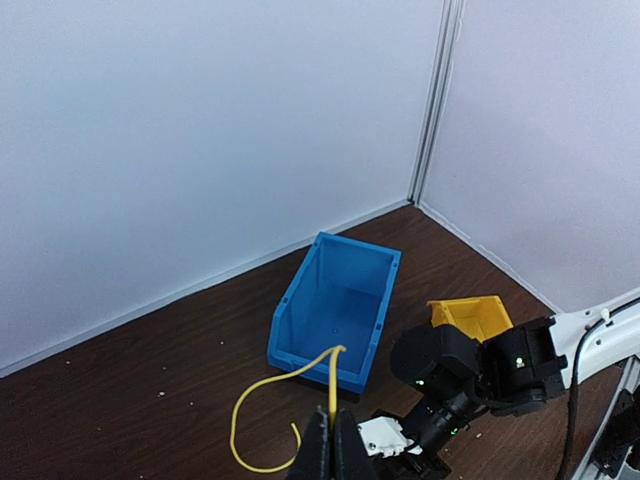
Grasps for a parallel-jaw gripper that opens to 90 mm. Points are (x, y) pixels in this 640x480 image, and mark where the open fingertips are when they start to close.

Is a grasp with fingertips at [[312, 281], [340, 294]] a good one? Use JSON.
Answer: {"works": false, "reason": "misses"}

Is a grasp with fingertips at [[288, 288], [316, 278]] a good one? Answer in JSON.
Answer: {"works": false, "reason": "off_balance"}

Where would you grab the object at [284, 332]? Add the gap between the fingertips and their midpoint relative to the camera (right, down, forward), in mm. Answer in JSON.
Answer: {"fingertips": [[367, 303], [400, 312]], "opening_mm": 56, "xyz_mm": [88, 92, 524]}

